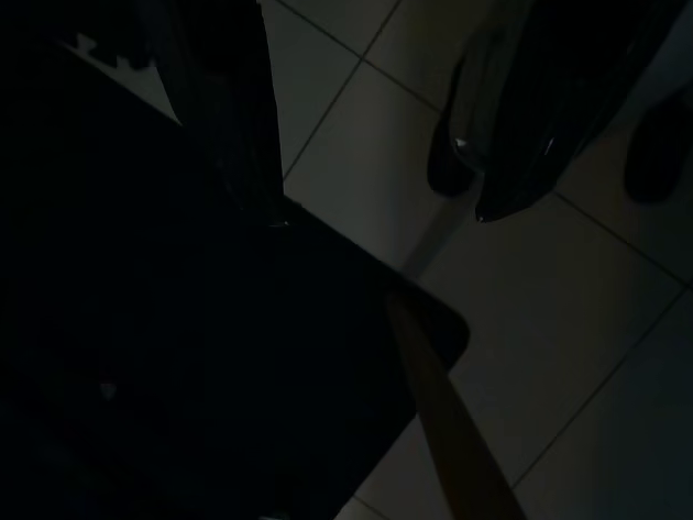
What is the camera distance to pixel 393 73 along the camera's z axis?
0.639 metres

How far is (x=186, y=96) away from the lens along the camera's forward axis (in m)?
0.071

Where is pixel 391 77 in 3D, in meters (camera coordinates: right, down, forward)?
(0.065, -0.266, 0.641)

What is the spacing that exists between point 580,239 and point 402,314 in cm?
29.2

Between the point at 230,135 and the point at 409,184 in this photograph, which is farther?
the point at 409,184

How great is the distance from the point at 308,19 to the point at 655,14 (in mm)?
668

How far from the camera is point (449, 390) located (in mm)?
441

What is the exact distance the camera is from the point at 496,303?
2.217ft

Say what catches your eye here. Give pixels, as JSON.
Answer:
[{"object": "dark mat", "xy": [158, 361]}]

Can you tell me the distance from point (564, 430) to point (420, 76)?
59.7 centimetres

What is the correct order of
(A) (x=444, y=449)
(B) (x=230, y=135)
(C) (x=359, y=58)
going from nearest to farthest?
(B) (x=230, y=135) < (A) (x=444, y=449) < (C) (x=359, y=58)

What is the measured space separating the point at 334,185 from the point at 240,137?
0.604 meters

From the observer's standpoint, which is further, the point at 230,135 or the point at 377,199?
the point at 377,199

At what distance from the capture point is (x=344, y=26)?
637mm

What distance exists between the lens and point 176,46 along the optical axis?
6.5 centimetres

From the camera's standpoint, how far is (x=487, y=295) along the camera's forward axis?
675 millimetres

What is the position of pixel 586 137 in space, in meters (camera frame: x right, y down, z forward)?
(0.042, -0.021, 0.076)

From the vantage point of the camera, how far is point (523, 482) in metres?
0.717
